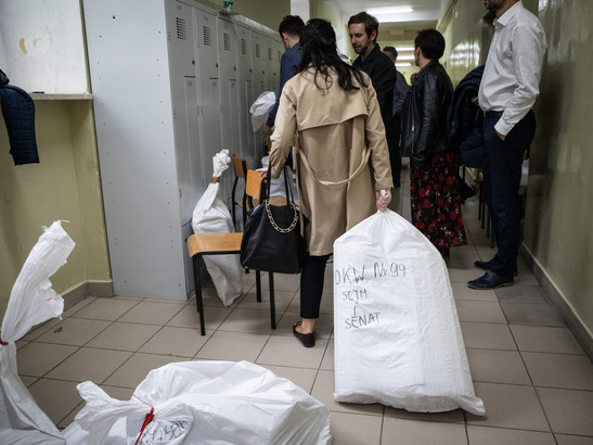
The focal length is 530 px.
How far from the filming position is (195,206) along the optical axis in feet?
10.9

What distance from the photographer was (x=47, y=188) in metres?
2.97

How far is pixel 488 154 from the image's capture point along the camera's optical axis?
3.11m

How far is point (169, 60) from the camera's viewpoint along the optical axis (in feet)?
9.69

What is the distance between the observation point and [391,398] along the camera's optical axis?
1.99 m

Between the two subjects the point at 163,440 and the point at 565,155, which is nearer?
the point at 163,440

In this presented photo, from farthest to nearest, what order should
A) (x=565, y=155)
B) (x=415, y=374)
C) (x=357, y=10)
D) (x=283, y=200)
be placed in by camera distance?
(x=357, y=10)
(x=565, y=155)
(x=283, y=200)
(x=415, y=374)

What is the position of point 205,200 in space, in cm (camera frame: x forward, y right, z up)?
(324, -56, 14)

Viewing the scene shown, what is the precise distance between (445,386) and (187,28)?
2.48 m

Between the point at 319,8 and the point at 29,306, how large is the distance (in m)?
7.21

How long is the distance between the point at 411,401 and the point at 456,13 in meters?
7.38

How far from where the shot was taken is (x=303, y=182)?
244 cm

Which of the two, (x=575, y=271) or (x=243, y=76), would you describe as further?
(x=243, y=76)

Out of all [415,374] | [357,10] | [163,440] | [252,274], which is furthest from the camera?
[357,10]

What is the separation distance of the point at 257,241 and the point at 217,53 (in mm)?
1768

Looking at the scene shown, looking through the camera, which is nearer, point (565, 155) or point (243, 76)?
point (565, 155)

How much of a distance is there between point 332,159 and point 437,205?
152 centimetres

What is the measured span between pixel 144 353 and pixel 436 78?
2398 mm

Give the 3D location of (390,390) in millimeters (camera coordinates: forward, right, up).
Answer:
(1964, 349, -621)

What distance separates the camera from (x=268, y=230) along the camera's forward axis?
8.08 ft

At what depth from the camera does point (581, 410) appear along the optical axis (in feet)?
6.65

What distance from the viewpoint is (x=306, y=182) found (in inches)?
95.2

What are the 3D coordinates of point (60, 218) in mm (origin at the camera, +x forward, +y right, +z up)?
(3065, -1390, 22)
